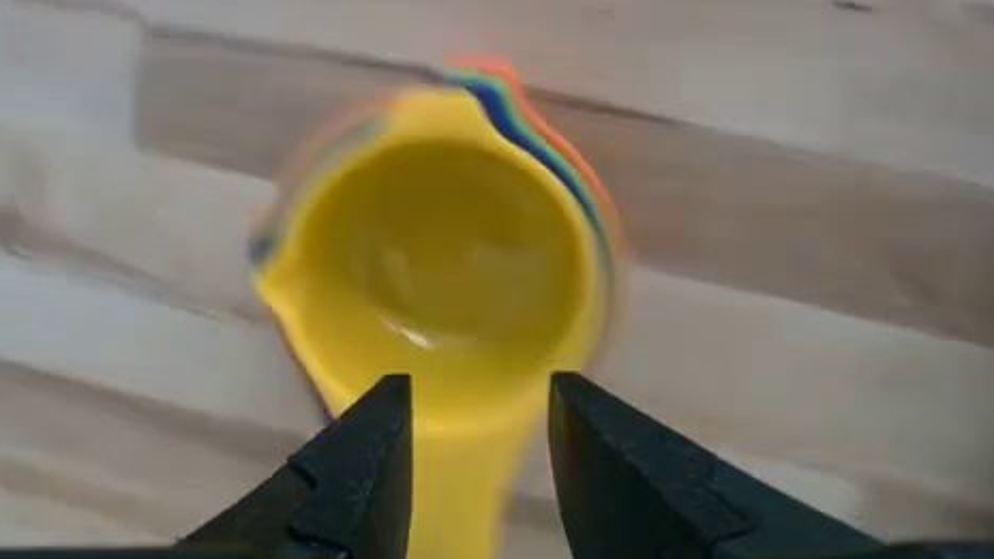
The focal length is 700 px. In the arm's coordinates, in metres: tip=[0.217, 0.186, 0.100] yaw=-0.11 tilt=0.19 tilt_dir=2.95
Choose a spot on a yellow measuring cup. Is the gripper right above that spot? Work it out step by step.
Yellow measuring cup: at (425, 251)
Spot straight below the gripper: (517, 252)
Gap right in the picture ≈ -0.025 m
Gap up in the picture ≈ -0.002 m
Picture right, in the arm's axes = (cos(yaw), sin(yaw)) = (cos(-0.11), sin(-0.11)) = (0.994, -0.110)
Picture up, in the arm's axes = (-sin(yaw), cos(yaw)) = (0.110, 0.994)
Move = gap right × picture right + gap up × picture up = -0.025 × (0.994, -0.110) + (-0.002) × (0.110, 0.994) = (-0.025, 0.001) m
Target = tip + move = (0.217, 0.186) + (-0.025, 0.001) = (0.192, 0.187) m
Distance to move = √((-0.025)² + 0.001²) = 0.025 m
Lined up (within 0.02 m)? 0.025 ≥ 0.02, so no
